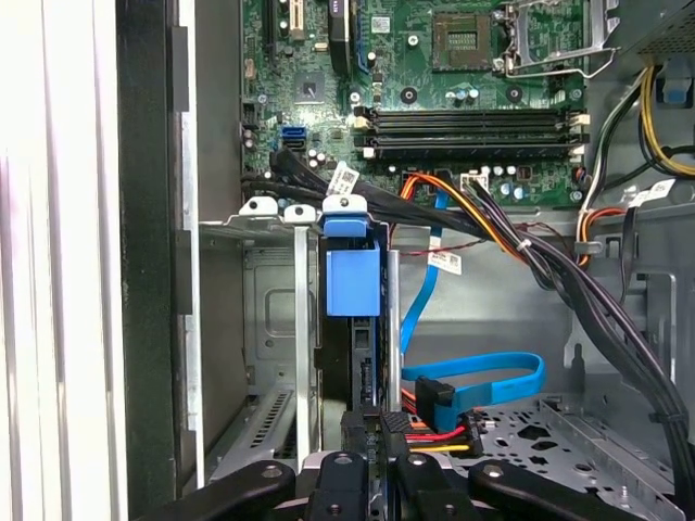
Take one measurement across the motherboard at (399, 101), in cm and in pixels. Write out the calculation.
Real size: about 24.4 cm
Opposite edges: (242, 100), (583, 104)
Size in the image = sqrt((583 - 242)^2 + (104 - 100)^2) = 341 px
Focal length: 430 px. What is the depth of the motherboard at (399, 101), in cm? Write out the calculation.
Distance = focal length * real size / size in the image = 430 * 24.4 / 341 = 30.8 cm
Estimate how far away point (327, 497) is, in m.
0.09
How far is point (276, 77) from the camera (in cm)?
31.1
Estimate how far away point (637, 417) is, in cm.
25.6
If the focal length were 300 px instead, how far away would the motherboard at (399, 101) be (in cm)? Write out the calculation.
Distance = focal length * real size / size in the image = 300 * 24.4 / 341 = 21.5 cm
